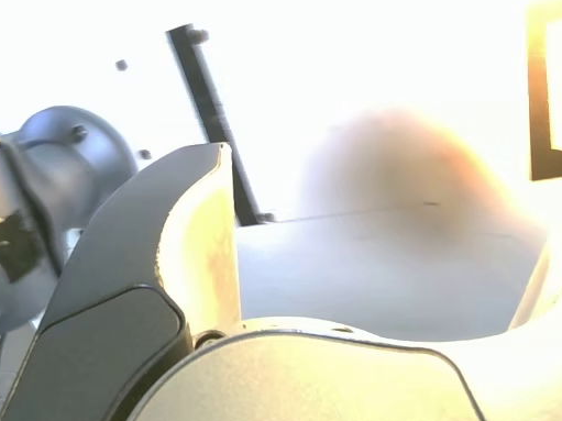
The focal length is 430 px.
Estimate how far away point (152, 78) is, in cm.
29.5
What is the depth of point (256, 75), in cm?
27.3
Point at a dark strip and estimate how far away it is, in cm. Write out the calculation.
Pixel: (189, 57)
Edges: (178, 28), (252, 225)
Apparent size = √((252 − 178)² + (225 − 28)²) = 210 px
True size ≈ 14.9 cm
Distance from the camera = focal length × true size ÷ apparent size = 430 × 14.9 ÷ 210 = 30.5 cm
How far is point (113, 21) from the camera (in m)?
0.284
